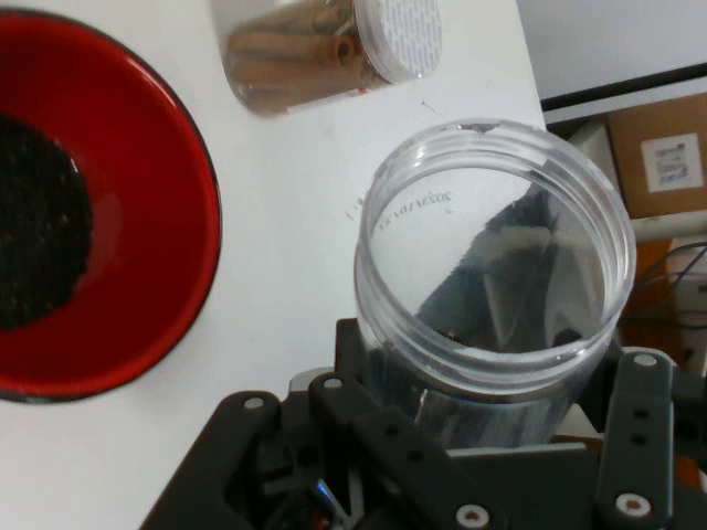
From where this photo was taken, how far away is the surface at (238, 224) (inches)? Its depth is about 16.3 inches.
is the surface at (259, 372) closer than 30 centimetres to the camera nope
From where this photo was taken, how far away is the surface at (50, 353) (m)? Around 0.277 metres.
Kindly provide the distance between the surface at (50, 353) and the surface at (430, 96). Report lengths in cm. That's roughly 43.0 centimetres.
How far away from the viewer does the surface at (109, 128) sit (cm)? 31.4 centimetres, roughly.
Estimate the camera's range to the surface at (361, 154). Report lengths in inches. 20.5 inches, roughly.
